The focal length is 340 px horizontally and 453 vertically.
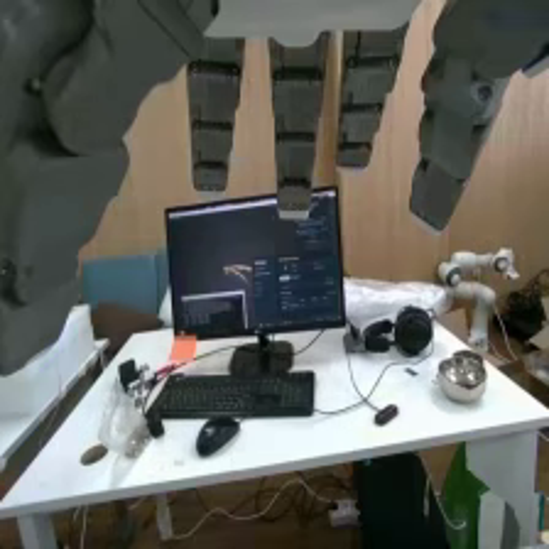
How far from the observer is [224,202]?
105.9 centimetres

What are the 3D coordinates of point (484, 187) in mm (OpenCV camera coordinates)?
(1839, -578, 2971)

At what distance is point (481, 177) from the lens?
2.958 metres

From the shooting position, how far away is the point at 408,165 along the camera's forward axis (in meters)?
2.784

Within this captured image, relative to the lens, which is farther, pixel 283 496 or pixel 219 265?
pixel 283 496

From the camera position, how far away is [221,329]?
1070mm

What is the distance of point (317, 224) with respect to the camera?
1036 mm

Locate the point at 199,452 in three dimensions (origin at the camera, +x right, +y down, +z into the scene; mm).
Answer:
(-172, 297, 737)

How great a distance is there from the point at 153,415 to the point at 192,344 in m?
0.230

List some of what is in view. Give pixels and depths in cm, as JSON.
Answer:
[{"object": "desk", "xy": [307, 422], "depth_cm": 81.0}]

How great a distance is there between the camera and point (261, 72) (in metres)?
2.779

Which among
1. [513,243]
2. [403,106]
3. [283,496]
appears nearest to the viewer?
[283,496]

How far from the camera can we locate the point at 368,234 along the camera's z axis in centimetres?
282.4

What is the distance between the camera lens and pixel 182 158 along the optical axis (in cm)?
280.4

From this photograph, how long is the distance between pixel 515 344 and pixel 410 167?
151.2cm

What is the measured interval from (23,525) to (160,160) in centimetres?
241.6

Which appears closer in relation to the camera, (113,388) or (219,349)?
(113,388)

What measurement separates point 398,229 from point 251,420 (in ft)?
7.706
